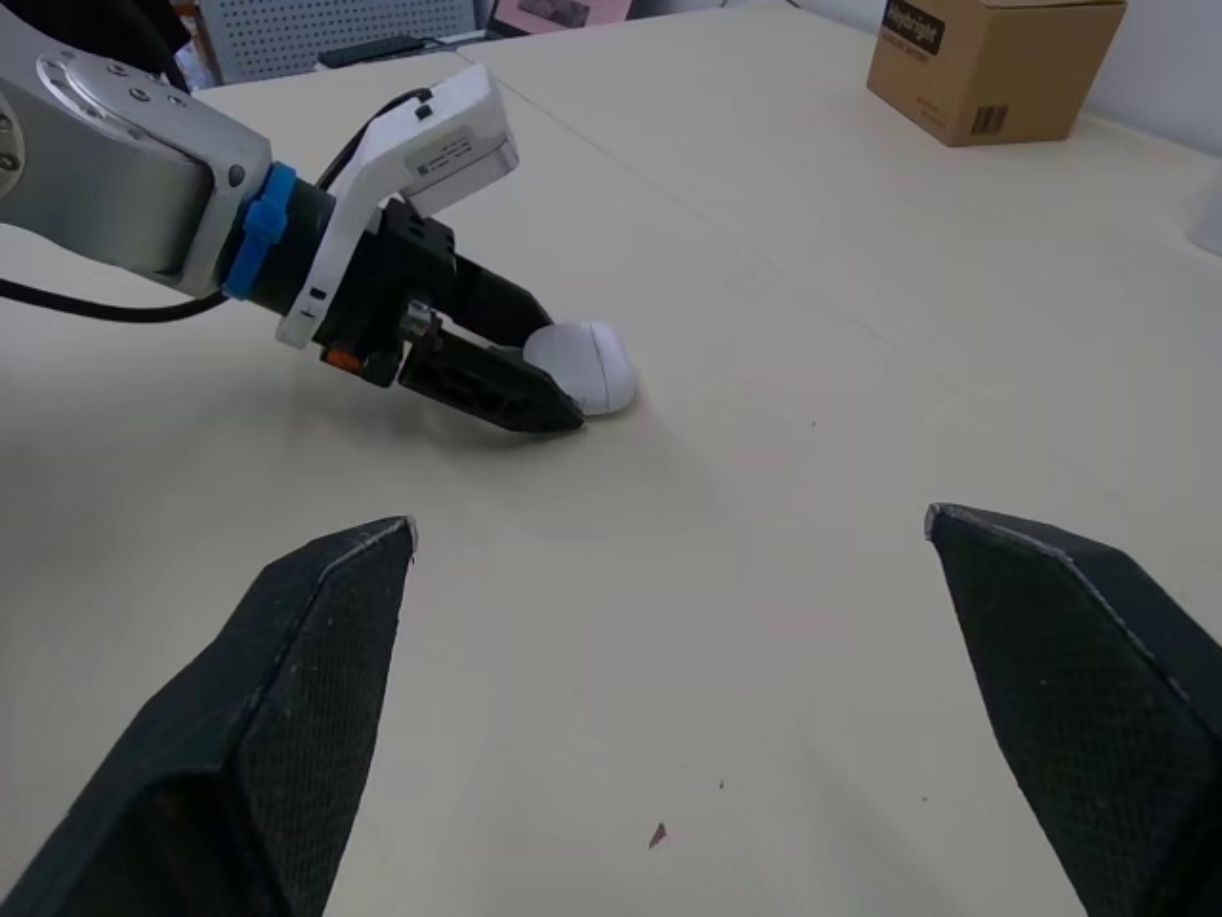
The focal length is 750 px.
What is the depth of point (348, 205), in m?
0.246
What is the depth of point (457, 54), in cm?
68.2
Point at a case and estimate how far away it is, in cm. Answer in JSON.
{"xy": [583, 363], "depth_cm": 31.3}
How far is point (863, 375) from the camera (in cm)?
34.5
